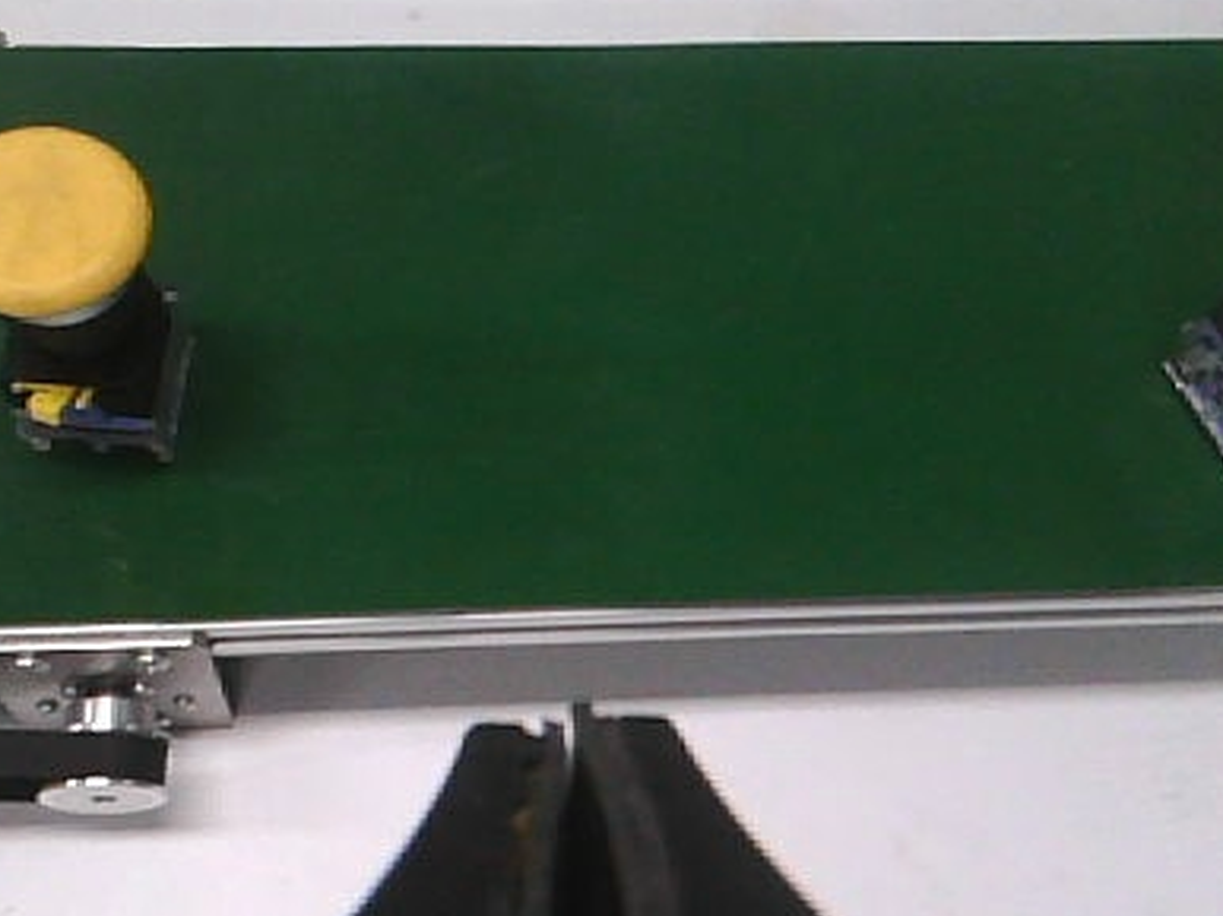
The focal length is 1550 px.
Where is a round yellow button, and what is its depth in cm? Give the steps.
Position in the image: (39, 217)
Opposite edges: (39, 128), (39, 318)
Size in pixels = 318 - 128 = 190 px
Physical size ≈ 3.5 cm
Depth = focal length · physical size / size in pixels = 1550 · 3.5 / 190 = 28.6 cm
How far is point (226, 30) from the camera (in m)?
0.47
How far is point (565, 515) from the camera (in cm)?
33.8
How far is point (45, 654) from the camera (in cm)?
32.2
